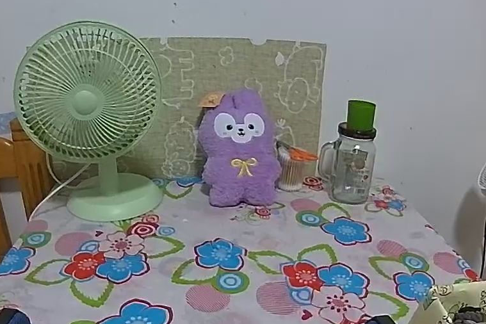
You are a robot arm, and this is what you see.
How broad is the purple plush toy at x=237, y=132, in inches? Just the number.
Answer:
4.8
